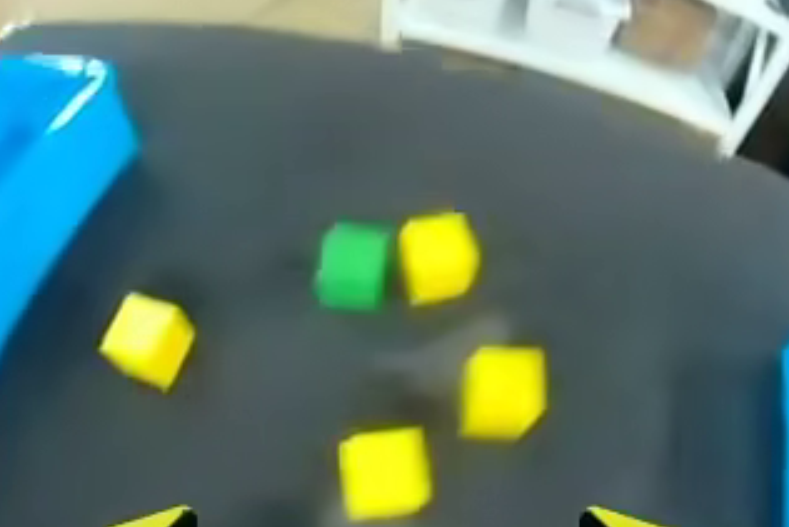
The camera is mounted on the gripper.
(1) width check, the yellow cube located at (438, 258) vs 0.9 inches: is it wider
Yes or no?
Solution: Yes
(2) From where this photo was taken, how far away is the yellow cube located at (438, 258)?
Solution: 9.8 inches
